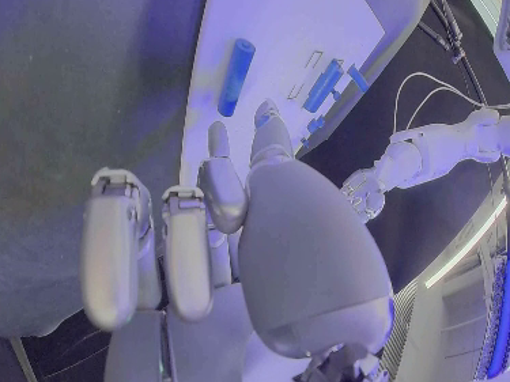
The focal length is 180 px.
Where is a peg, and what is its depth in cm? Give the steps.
Location: (234, 74)
Edges: (222, 114), (247, 39)
Apparent size = sqrt((247 - 222)**2 + (114 - 39)**2) = 79 px
True size ~ 4.9 cm
Depth = focal length * true size / apparent size = 180 * 4.9 / 79 = 11.2 cm
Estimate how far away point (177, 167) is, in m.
0.175
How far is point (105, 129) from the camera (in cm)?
8.6
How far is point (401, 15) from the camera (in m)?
0.281
